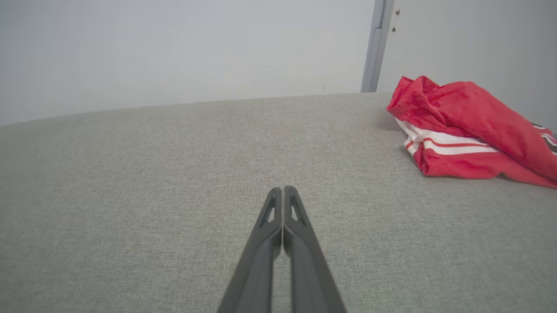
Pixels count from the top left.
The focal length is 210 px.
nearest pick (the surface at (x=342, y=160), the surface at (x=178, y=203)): surface at (x=178, y=203)
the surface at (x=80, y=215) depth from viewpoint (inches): 8
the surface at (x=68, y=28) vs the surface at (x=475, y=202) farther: surface at (x=68, y=28)
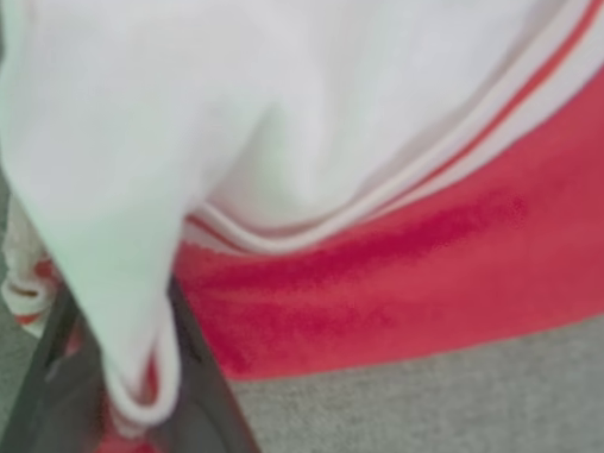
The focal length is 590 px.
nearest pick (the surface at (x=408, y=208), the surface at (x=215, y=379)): surface at (x=215, y=379)
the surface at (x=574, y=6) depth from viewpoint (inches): 4
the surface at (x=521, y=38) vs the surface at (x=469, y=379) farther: surface at (x=469, y=379)
